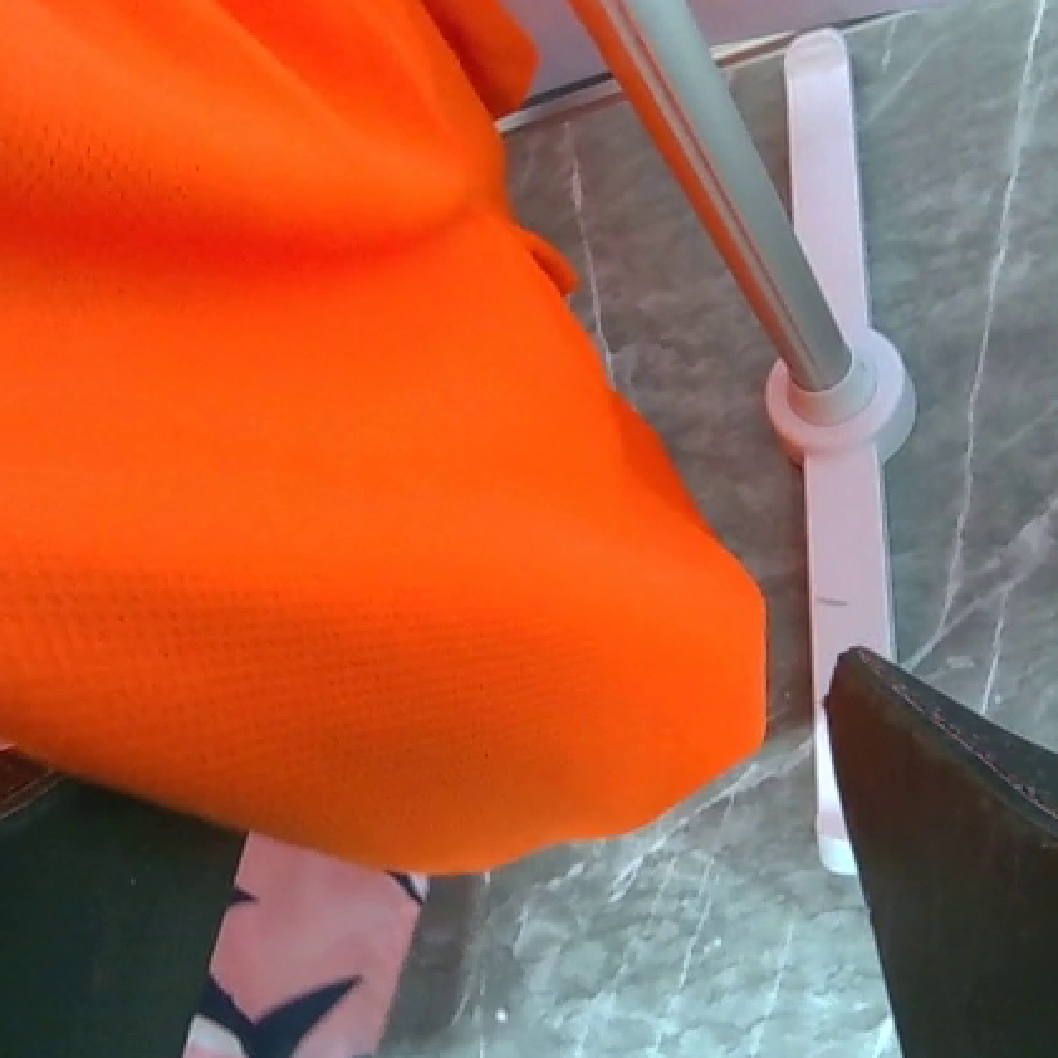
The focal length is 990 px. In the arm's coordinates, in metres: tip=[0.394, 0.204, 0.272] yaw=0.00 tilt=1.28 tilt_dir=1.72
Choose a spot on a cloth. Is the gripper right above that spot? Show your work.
Cloth: pixel (312, 948)
Going straight down, the gripper lands at: (873, 827)
Gap right in the image ≈ -0.201 m
Gap up in the image ≈ -0.043 m
Image right, in the arm's axes = (cos(yaw), sin(yaw)) = (cos(0.00), sin(0.00)) = (1.000, 0.000)
Image up, in the arm's axes = (-sin(yaw), cos(yaw)) = (0.000, 1.000)
Move = gap right × image right + gap up × image up = -0.201 × (1.000, 0.000) + (-0.043) × (0.000, 1.000) = (-0.201, -0.043) m
Goal = tip + move = (0.394, 0.204) + (-0.201, -0.043) = (0.193, 0.161) m
Distance to move = √((-0.201)² + (-0.043)²) = 0.206 m
Lined up (within 0.02 m)? 0.206 ≥ 0.02, so no
